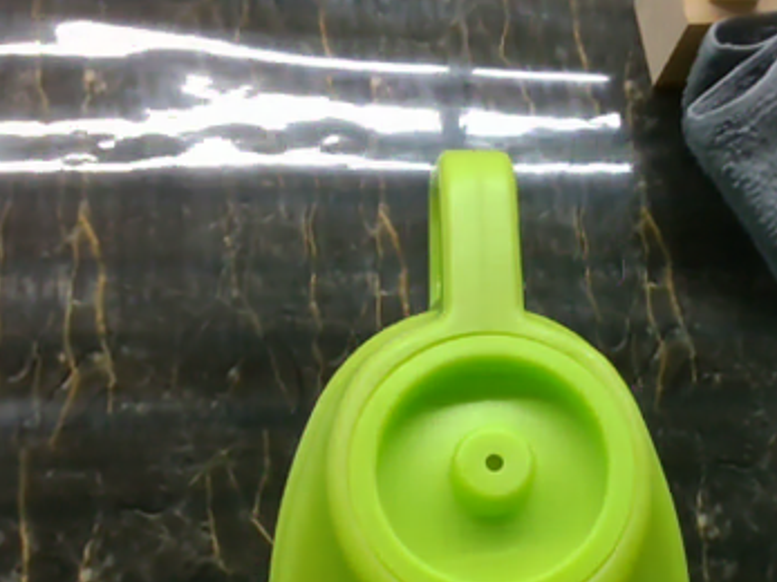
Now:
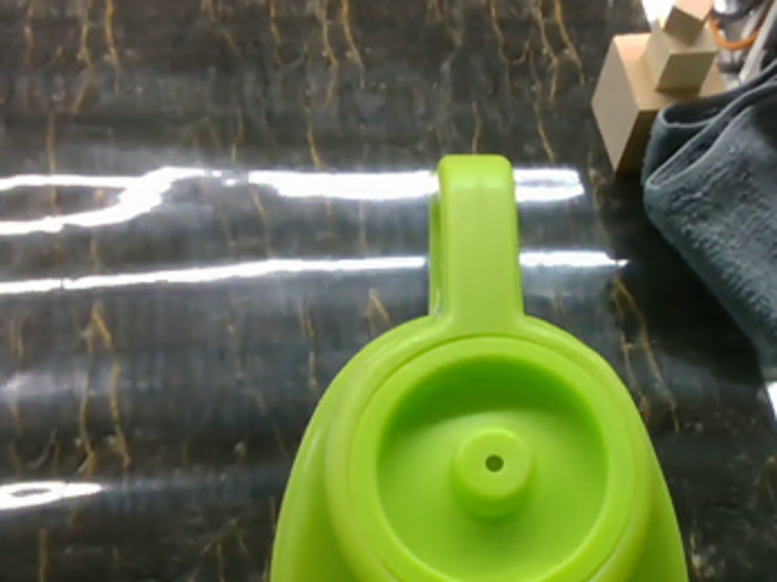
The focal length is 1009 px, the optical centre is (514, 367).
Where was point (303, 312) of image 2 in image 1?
[306, 225]
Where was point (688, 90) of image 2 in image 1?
[745, 3]
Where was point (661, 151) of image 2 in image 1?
[709, 72]
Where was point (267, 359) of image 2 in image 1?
[266, 277]
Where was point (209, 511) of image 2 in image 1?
[199, 440]
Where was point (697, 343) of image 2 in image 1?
[724, 286]
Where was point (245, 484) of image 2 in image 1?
[237, 413]
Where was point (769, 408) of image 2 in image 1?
out of view
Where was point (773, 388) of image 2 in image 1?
out of view
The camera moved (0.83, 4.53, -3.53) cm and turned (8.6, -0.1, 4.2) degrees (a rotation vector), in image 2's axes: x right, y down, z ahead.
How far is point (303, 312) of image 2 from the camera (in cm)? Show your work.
Match in image 1: (306, 225)
Lens distortion: small
Without the rotation = (306, 225) rotated by (-8.6, 0.1, -4.2) degrees = (305, 393)
Parallax in y = 393 - 312 = 81 px
Pixels from centre = 393 - 367 = 26 px
Depth = (focal length * move down - pixels from centre * move ahead) / parallax = (1009 * 4.53 - 26 * (-3.53)) / 81 = (4570.77 - (-91.78)) / 81 = 4662.55 / 81 = 57.6 cm
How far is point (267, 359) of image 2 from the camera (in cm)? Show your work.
Match in image 1: (266, 277)
Lens distortion: small
Without the rotation = (266, 277) rotated by (-8.6, 0.1, -4.2) degrees = (268, 447)
Parallax in y = 447 - 359 = 88 px
Pixels from centre = 447 - 367 = 80 px
Depth = (focal length * move down - pixels from centre * move ahead) / parallax = (1009 * 4.53 - 80 * (-3.53)) / 88 = (4570.77 - (-282.4)) / 88 = 4853.17 / 88 = 55.1 cm
